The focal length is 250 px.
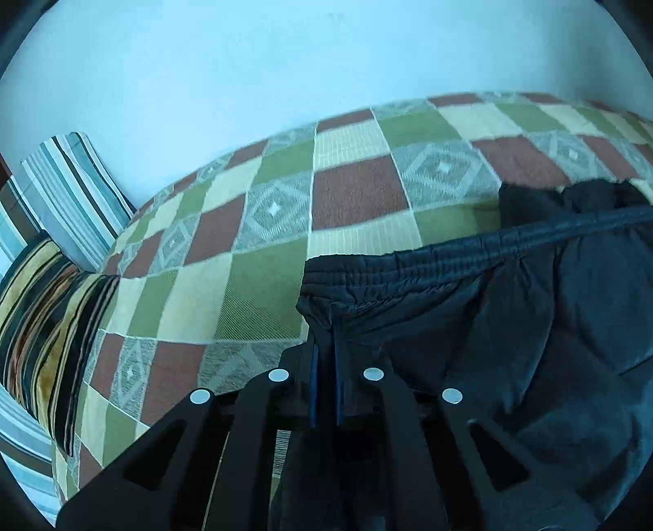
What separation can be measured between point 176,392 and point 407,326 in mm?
215

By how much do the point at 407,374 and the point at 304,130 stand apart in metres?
0.415

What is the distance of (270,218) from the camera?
0.922 feet

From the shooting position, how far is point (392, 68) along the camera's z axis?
33.6cm

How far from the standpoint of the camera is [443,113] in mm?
295

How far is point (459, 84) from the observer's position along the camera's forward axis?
32.8 centimetres

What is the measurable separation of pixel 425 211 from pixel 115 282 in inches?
21.72

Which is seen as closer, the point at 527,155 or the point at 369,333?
the point at 369,333

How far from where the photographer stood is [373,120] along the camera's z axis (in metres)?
0.339

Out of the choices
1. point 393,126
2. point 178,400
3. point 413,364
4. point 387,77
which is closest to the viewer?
point 413,364

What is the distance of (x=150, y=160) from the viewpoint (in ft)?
1.728

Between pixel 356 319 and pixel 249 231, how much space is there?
0.186m

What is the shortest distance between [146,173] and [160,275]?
0.466 metres

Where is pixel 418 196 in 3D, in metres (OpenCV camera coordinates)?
(0.087, -0.063, 0.219)

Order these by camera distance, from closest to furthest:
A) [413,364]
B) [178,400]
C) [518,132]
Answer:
[413,364] → [178,400] → [518,132]

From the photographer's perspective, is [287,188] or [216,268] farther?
[287,188]

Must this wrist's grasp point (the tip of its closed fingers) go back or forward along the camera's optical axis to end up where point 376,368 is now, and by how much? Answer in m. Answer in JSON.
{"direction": "back", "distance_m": 0.054}

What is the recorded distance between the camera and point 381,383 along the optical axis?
6.8 cm

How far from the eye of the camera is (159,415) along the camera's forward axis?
0.577 feet

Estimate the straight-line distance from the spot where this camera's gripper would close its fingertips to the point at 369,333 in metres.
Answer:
0.030

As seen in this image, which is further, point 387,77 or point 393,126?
point 387,77

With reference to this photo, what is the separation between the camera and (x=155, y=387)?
0.653ft

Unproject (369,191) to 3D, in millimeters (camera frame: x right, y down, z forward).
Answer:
(44, -74, 247)

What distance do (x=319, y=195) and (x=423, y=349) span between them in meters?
0.199

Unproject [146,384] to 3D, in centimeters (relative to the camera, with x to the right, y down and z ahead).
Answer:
(-20.2, 13.6, 20.5)

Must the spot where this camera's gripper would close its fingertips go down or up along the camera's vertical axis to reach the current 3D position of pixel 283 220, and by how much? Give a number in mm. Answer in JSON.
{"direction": "up", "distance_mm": 83}

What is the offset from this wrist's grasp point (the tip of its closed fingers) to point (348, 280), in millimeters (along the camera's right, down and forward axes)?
(13, -25, 13)
